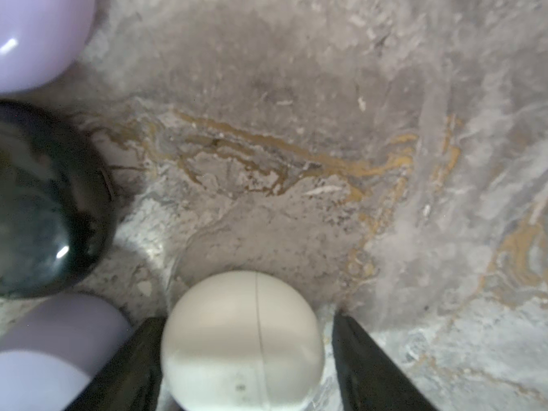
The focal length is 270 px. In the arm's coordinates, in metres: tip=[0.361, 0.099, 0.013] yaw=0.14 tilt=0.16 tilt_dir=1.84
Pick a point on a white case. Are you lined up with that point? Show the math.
White case: at (243, 353)
Where the gripper would land: (253, 331)
Error right in the picture ≈ -0.002 m
Error up in the picture ≈ 0.012 m (as if seen from straight overhead; perspective puts the point's pixel below the landing spot)
Picture right, in the arm's axes = (cos(yaw), sin(yaw)) = (cos(0.14), sin(0.14)) = (0.990, 0.140)
Picture up, in the arm's axes = (-sin(yaw), cos(yaw)) = (-0.140, 0.990)
Move = error right × picture right + error up × picture up = -0.002 × (0.990, 0.140) + 0.012 × (-0.140, 0.990) = (-0.004, 0.012) m
Target = tip + move = (0.361, 0.099) + (-0.004, 0.012) = (0.357, 0.111) m
Distance to move = √((-0.004)² + 0.012²) = 0.013 m
Lined up (within 0.02 m)? 0.013 < 0.02, so yes
